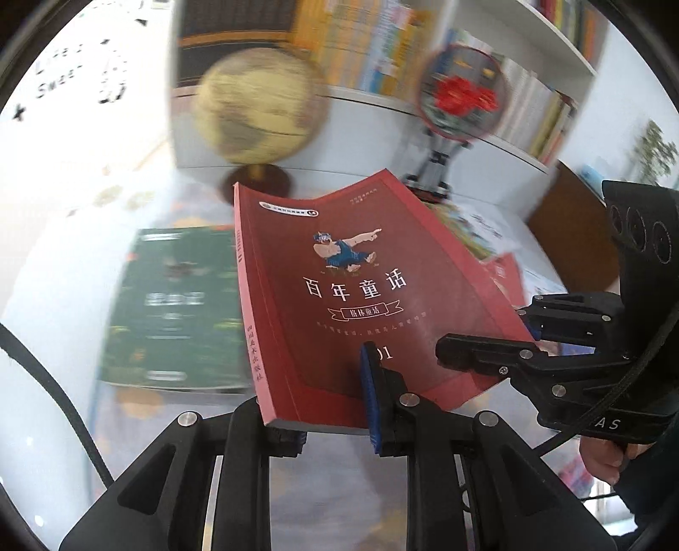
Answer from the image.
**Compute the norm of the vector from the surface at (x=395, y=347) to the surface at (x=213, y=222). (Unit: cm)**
The distance is about 34.2 cm.

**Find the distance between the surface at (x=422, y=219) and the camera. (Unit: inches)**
That's 7.8 in.

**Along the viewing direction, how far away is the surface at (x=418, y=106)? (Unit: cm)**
Approximately 37.6 cm.

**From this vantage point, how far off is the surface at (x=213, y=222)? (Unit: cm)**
About 36.6 cm.

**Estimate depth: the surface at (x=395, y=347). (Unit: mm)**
I'd estimate 143 mm.

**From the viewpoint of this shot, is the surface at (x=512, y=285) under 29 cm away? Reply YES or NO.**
NO.

